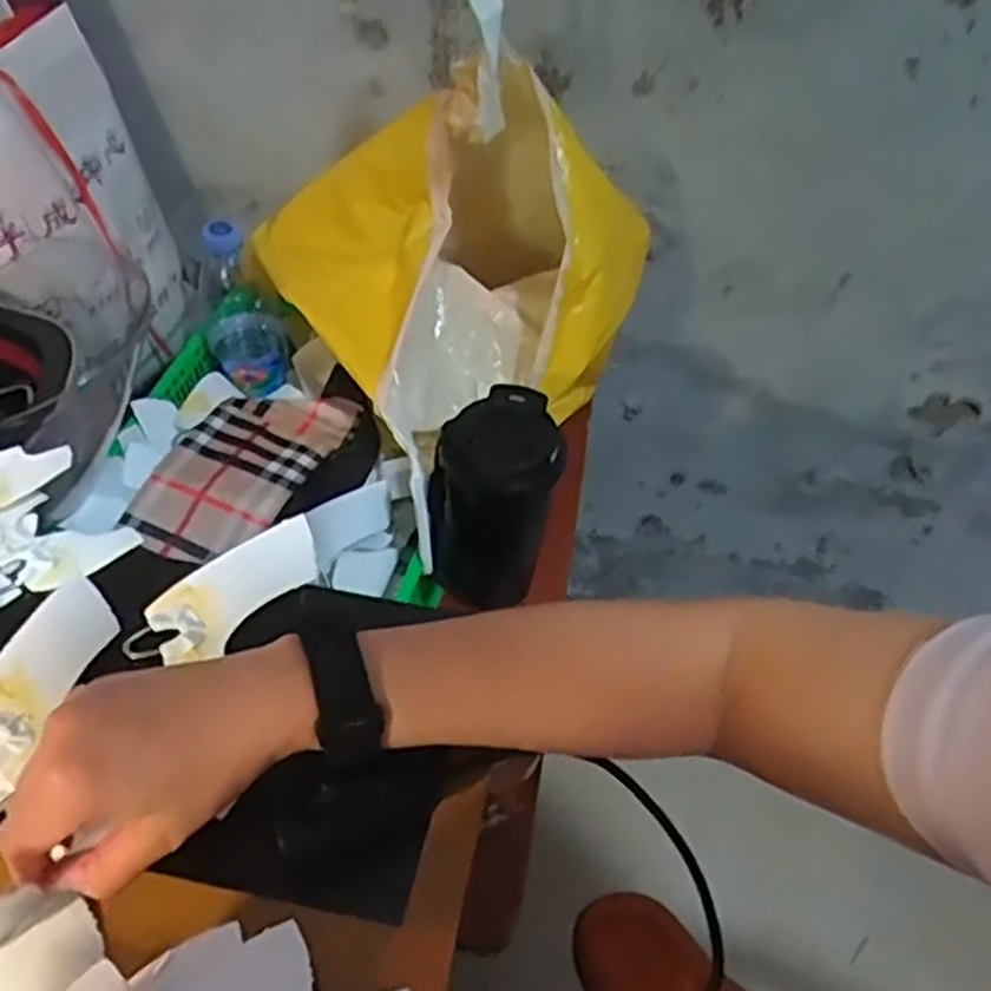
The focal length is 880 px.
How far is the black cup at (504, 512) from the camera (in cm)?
72.0
